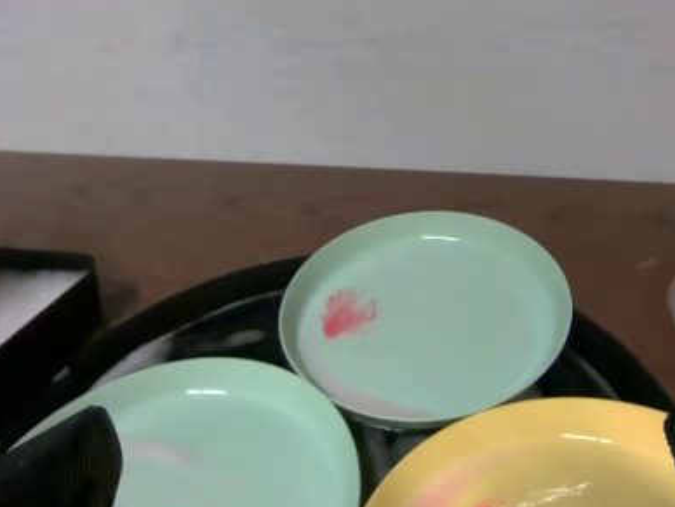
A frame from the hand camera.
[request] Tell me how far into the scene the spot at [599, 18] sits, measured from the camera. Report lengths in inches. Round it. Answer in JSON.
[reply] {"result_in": 20}
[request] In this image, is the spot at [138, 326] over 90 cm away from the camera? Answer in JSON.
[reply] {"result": false}
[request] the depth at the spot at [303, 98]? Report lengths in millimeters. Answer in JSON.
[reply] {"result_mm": 629}
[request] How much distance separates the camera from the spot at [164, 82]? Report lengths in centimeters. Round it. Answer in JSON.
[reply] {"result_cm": 67}
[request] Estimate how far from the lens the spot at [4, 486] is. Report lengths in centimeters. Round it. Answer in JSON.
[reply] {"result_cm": 7}
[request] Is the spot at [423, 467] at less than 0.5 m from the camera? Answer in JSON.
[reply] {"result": true}
